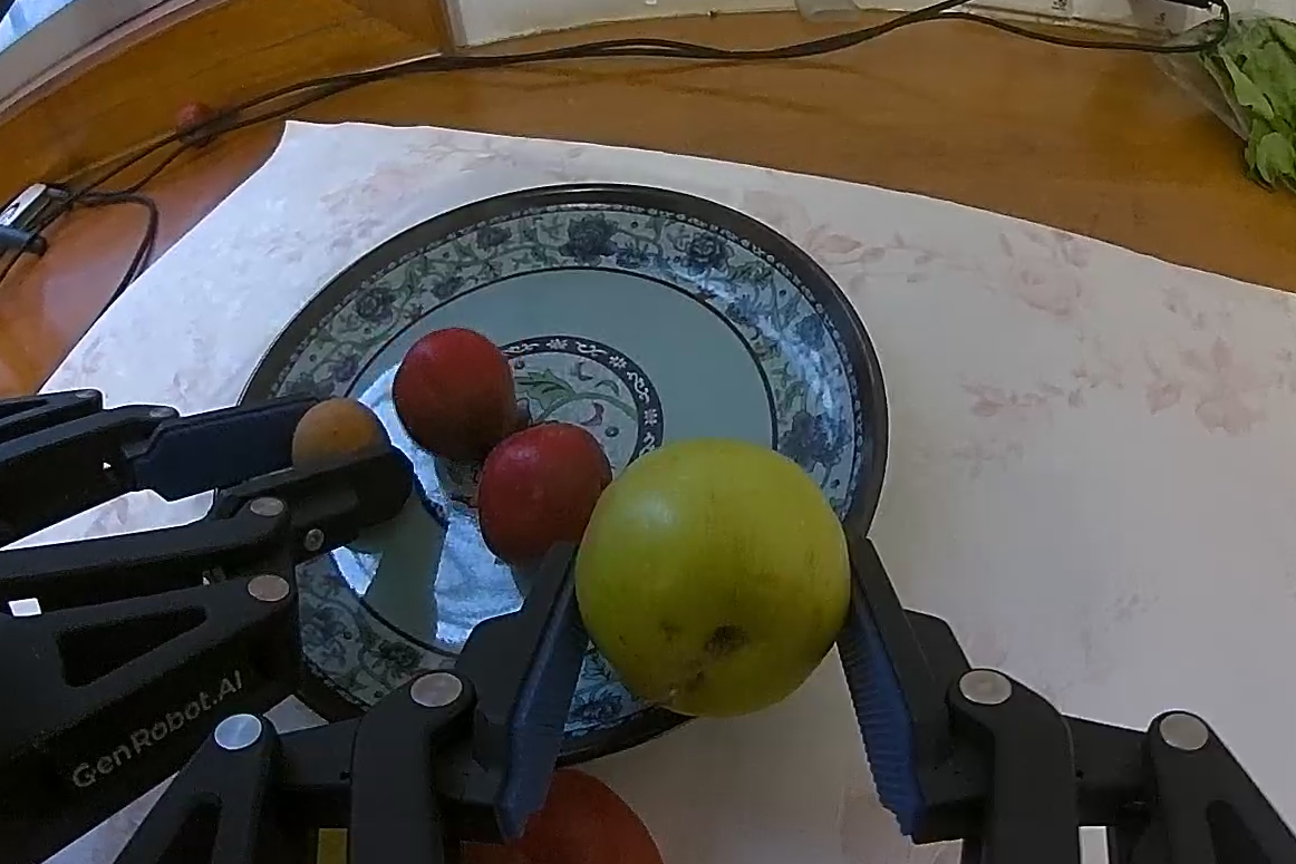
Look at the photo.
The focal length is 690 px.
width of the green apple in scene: 4.0 cm
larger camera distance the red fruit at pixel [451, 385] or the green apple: the red fruit
